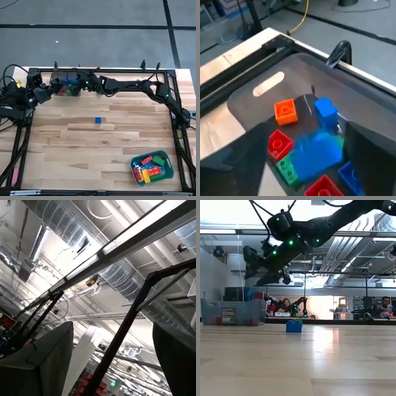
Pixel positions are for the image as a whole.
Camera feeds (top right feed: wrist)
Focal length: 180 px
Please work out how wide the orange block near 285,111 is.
3.3 cm
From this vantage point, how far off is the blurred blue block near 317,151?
21.1 cm
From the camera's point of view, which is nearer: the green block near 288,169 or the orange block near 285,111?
The green block
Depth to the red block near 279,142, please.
23.8 cm
